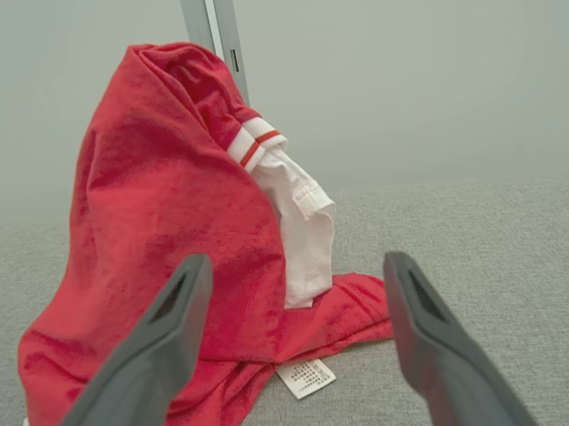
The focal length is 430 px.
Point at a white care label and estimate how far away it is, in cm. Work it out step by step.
Location: (305, 375)
Edges: (285, 384), (324, 363)
Size in pixels = √((324 - 285)² + (384 - 363)²) = 44 px
True size ≈ 2.6 cm
Distance = focal length × true size / size in pixels = 430 × 2.6 / 44 = 25.4 cm
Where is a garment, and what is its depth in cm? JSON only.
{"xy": [170, 201], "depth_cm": 20.9}
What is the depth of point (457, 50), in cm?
66.5
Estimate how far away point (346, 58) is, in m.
0.689
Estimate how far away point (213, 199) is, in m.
0.224
